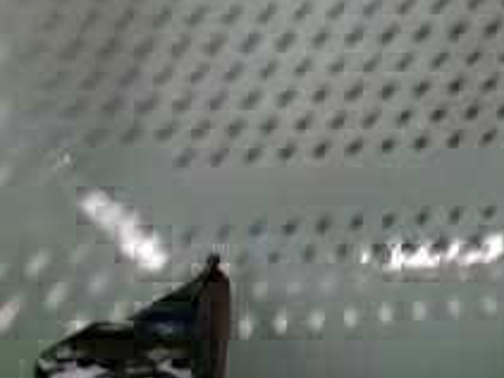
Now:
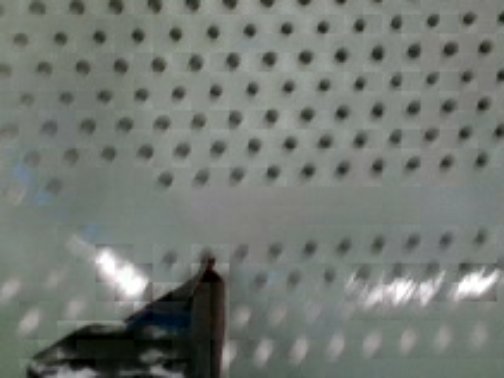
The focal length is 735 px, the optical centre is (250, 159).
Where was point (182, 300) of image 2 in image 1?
on the gripper
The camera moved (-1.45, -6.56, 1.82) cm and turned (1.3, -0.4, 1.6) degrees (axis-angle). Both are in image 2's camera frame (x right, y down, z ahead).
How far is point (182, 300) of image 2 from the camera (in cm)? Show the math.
Match in image 1: it moves with the camera, so can't triangulate
Depth ≈ 13.7 cm
